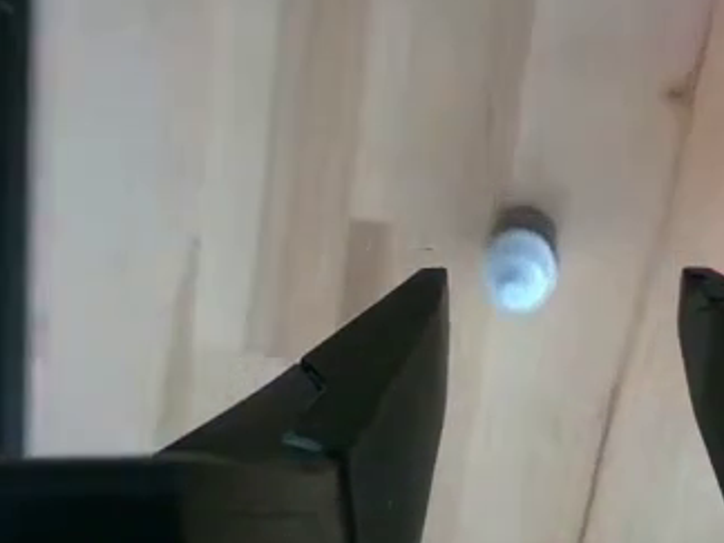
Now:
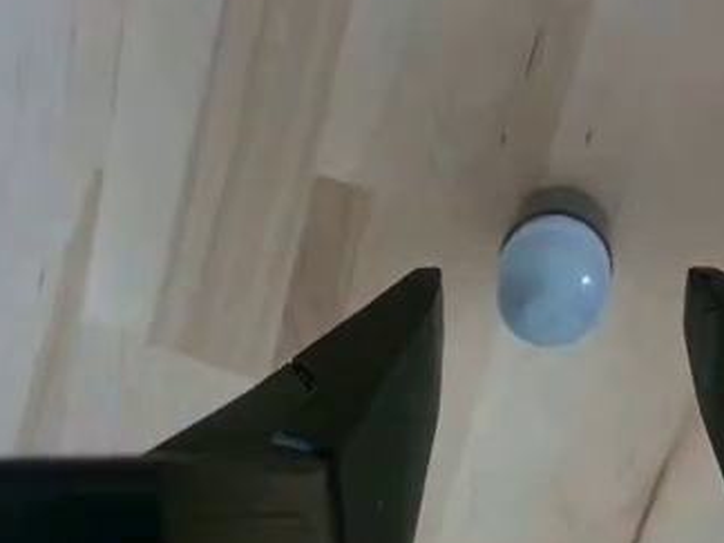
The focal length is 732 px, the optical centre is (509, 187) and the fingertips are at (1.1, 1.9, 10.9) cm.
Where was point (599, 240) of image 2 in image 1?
[547, 242]
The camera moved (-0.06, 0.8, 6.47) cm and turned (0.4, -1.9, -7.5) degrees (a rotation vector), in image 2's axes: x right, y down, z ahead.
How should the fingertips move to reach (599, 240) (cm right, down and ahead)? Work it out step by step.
Match in image 1: (547, 242)
Lens distortion: small
With the camera's turn undone = (547, 242) rotated by (-0.4, 1.9, 7.5) degrees = (563, 253)
Parallax in x = 563 - 599 = -36 px
Pixels from centre = 563 - 509 = 54 px
Depth = (focal length · move right - pixels from centre · move ahead) / parallax = (732 · (-0.06) - 54 · 6.47) / (-36) = (-43.92 - 349.38) / (-36) = -393.3 / (-36) = 10.9 cm
Right of the camera = (x - centre x) · depth / focal length = (599 - 509) · 10.9 / 732 = 1.3 cm
Down from the camera = (y - centre y) · depth / focal length = (240 - 187) · 10.9 / 732 = 0.8 cm
Offset = (right, down, depth) - fingertips = (1.3, 0.8, 10.9) - (1.1, 1.9, 10.9) = (0.2, -1.1, 0.0) cm
Between the fingers? maybe
